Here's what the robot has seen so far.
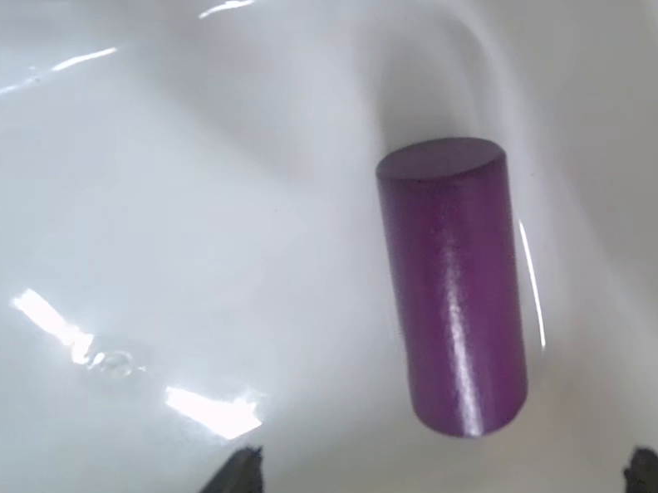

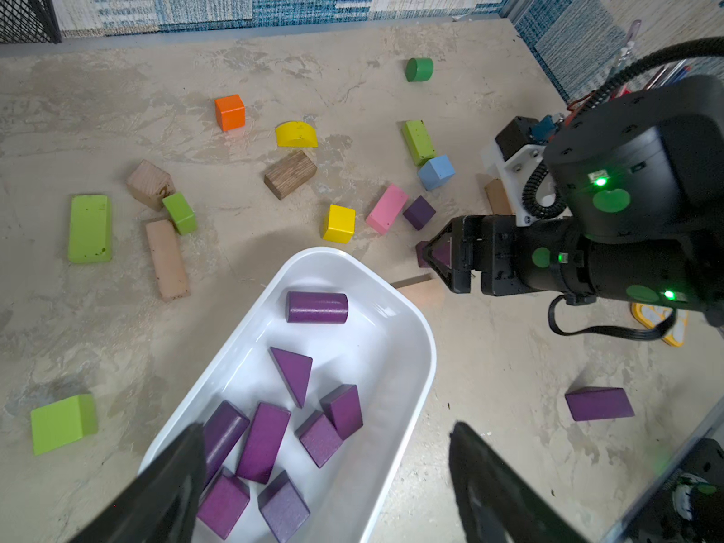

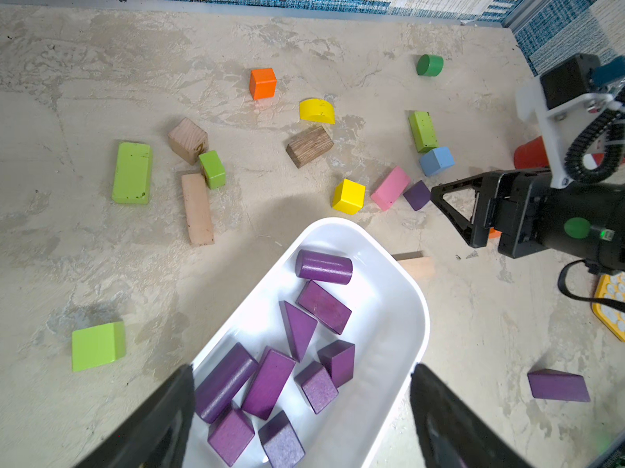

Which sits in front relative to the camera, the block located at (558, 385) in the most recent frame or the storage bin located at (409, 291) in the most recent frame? the storage bin
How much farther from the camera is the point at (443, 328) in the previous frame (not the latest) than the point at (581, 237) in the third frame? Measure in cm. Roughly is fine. 16 cm
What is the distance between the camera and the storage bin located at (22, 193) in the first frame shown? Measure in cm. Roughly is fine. approx. 14 cm
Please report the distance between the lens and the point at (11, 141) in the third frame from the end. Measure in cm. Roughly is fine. approx. 13 cm
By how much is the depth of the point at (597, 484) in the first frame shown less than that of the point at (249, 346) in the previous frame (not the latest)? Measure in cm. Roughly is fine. 15 cm
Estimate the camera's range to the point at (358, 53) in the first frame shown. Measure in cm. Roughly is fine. approx. 13 cm
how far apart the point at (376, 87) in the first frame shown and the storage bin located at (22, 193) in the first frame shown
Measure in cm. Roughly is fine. approx. 8 cm
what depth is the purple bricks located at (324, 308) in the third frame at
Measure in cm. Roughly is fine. approx. 29 cm
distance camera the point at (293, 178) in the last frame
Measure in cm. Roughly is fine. approx. 33 cm
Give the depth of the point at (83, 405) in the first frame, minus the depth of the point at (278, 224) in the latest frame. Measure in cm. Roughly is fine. -16 cm
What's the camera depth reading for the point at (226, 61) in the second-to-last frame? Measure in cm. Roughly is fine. approx. 37 cm
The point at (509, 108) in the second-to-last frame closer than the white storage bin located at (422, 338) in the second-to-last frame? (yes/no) no
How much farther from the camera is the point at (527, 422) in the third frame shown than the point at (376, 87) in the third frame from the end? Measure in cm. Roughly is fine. 22 cm
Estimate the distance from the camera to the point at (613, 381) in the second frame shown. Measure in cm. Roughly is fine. approx. 43 cm
